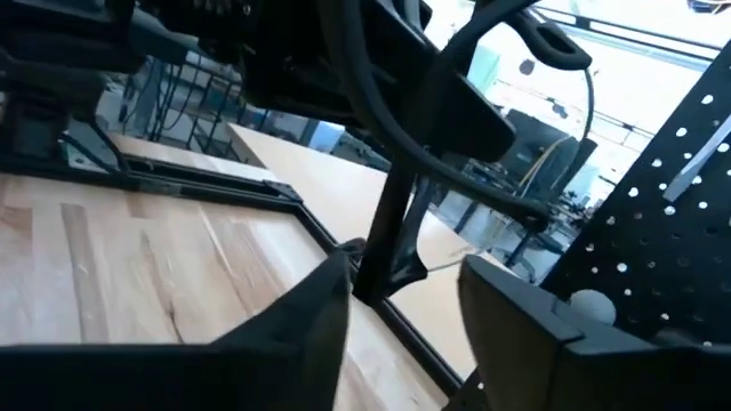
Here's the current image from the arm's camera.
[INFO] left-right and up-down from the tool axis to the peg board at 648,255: 190 mm to the right, then 70 mm down
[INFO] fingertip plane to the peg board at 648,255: 140 mm
